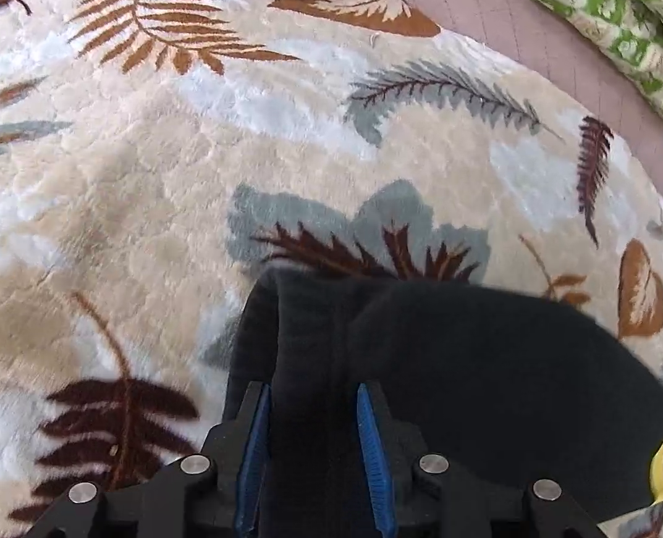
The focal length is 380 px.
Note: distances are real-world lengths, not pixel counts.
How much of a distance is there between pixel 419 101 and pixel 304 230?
0.484ft

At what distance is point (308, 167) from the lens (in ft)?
0.652

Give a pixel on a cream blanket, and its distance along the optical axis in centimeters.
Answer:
(96, 209), 14.6 centimeters

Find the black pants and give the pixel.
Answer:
[486, 370]

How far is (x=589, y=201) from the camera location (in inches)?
12.03

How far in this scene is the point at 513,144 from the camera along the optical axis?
28.2 cm

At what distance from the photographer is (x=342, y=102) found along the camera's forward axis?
0.742ft

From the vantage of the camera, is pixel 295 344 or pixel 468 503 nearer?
pixel 468 503

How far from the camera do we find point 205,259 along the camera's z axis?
0.527 ft

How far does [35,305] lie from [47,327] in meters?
0.011

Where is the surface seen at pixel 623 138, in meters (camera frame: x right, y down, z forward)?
(0.403, -0.186, 0.387)

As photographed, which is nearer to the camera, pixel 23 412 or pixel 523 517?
pixel 523 517

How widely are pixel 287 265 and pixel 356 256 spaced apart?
36 mm

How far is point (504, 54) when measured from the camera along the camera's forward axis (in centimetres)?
35.0

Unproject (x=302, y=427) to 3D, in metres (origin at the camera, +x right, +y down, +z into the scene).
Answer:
(-0.009, 0.051, 0.115)

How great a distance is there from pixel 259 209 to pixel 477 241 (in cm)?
13.5

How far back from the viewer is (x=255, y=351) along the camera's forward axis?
14.4 cm

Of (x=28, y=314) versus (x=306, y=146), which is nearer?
(x=28, y=314)

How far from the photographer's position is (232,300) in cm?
15.9
